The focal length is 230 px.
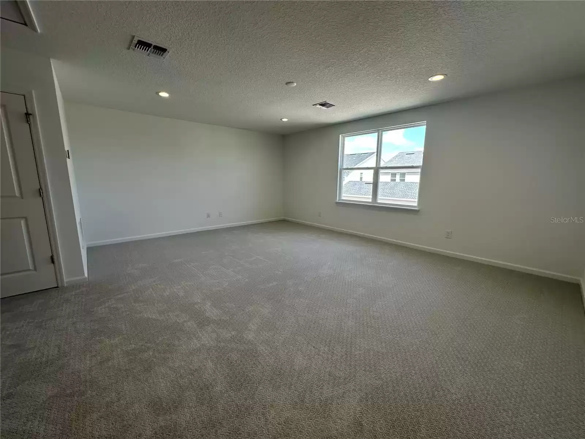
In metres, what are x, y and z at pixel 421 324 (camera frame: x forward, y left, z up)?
(1.98, -1.12, -0.91)

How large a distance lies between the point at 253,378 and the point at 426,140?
4.15m

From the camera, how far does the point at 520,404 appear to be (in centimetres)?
127

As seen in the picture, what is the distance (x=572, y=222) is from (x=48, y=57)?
6.09m

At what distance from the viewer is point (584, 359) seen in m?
1.59

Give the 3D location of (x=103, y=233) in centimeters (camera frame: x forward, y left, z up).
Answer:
(422, 351, -25)

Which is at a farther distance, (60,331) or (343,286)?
(343,286)

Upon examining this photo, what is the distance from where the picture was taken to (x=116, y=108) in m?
3.99

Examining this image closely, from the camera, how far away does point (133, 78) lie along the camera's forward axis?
2.74m

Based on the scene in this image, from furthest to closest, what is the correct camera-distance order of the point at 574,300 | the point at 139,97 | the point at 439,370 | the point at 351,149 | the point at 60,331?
the point at 351,149 > the point at 139,97 > the point at 574,300 > the point at 60,331 > the point at 439,370

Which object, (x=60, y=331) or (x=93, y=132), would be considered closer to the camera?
(x=60, y=331)

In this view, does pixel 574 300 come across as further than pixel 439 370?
Yes

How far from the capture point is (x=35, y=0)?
153 cm

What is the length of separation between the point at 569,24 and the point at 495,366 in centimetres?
262

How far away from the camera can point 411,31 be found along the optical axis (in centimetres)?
185

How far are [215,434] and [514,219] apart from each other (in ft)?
13.5

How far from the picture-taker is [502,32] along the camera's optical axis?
1.85 metres

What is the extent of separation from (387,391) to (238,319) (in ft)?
4.08

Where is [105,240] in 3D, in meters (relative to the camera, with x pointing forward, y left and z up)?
(4.25, 3.50, -0.39)

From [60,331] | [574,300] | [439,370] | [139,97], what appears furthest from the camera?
[139,97]

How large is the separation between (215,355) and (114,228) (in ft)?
13.1

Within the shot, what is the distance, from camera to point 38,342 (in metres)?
1.72

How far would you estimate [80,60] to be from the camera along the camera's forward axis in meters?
2.33
